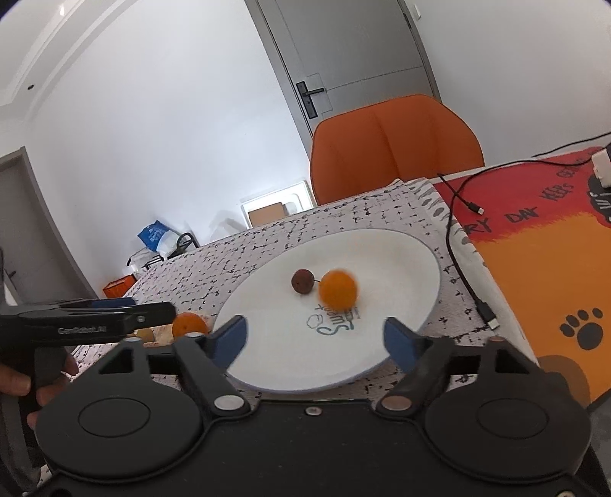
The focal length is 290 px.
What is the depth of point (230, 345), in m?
0.111
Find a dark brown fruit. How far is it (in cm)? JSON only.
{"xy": [302, 282], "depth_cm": 28.7}
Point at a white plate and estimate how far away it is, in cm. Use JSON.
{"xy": [302, 347], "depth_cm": 23.0}
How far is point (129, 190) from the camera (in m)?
1.833
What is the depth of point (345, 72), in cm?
137.2
